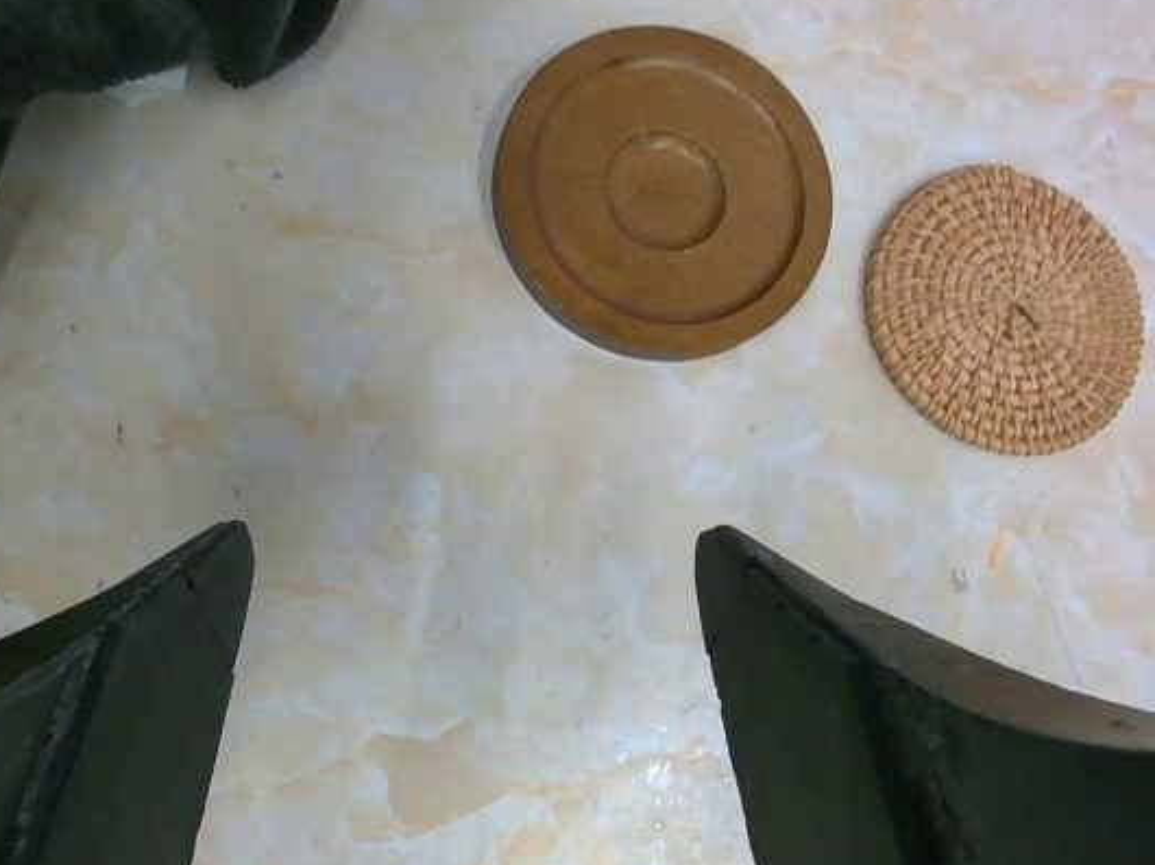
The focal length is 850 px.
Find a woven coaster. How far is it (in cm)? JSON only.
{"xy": [1003, 308], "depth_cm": 28.0}
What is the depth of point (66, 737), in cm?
8.4
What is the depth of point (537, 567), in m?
0.255
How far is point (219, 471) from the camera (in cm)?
24.8
